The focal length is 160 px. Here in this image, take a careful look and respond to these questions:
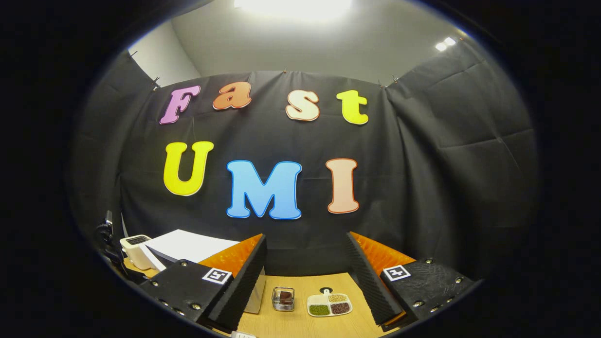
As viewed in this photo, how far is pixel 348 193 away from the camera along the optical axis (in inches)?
27.71

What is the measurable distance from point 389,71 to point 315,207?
2256 mm

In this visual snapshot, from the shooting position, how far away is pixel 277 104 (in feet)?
2.426

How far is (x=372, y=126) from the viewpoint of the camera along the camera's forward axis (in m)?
0.798

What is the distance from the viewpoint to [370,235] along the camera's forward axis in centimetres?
67.2

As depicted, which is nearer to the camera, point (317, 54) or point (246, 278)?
point (246, 278)

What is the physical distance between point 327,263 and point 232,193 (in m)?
0.580

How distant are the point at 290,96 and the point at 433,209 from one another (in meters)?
0.983

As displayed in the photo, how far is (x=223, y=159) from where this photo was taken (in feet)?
2.095

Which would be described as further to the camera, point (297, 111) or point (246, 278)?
point (297, 111)

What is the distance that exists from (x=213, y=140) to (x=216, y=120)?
124 millimetres

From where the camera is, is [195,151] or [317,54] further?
[317,54]

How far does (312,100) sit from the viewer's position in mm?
778

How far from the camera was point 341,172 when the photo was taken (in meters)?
0.720

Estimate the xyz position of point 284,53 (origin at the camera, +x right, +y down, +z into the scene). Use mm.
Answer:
(-203, -1625, 1410)

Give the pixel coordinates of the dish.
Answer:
[329, 304]

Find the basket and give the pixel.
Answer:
(282, 298)

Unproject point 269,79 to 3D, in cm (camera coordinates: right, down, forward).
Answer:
(-18.4, -60.0, 76.8)

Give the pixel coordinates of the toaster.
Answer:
[133, 250]

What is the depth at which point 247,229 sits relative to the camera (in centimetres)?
60.1
